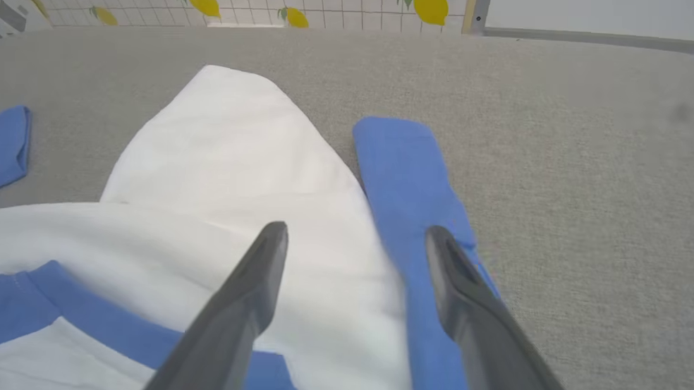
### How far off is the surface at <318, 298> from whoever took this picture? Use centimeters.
approximately 18.2 cm

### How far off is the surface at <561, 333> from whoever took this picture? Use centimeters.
approximately 17.6 cm

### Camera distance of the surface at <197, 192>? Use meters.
approximately 0.227 m

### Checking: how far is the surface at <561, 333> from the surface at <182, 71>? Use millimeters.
approximately 385 mm

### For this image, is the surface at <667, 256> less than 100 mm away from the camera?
no

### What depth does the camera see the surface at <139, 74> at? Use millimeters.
approximately 356 mm

